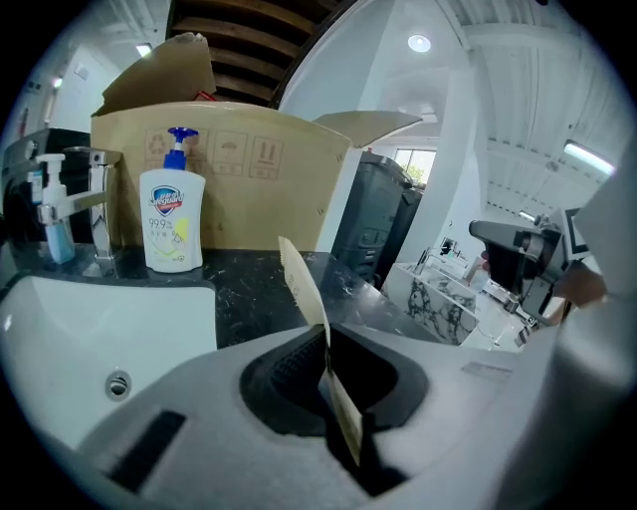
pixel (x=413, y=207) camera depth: 1.222 metres
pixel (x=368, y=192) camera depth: 0.816 metres
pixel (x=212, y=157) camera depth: 0.179 metres
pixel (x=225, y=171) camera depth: 0.202 metres
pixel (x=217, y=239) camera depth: 0.262 metres
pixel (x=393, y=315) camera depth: 0.246 metres
